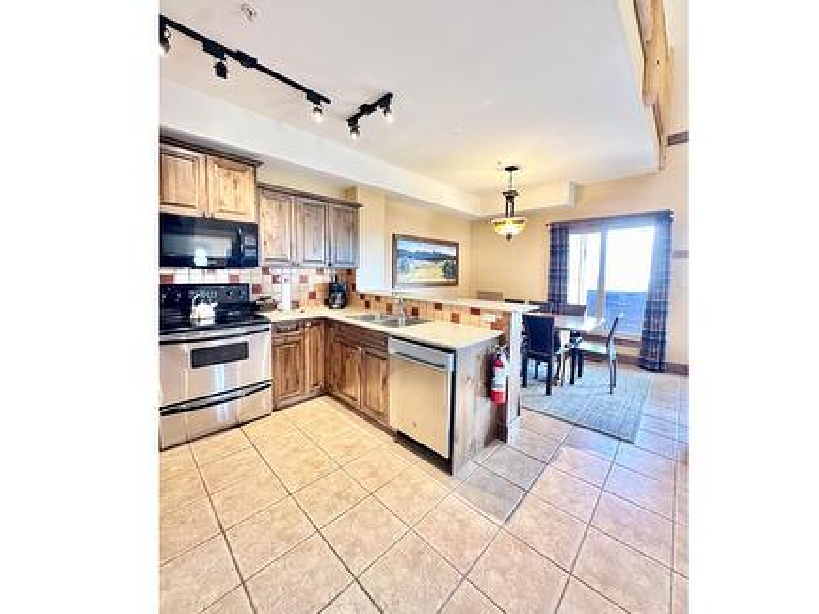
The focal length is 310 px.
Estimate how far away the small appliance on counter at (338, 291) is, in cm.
353.7
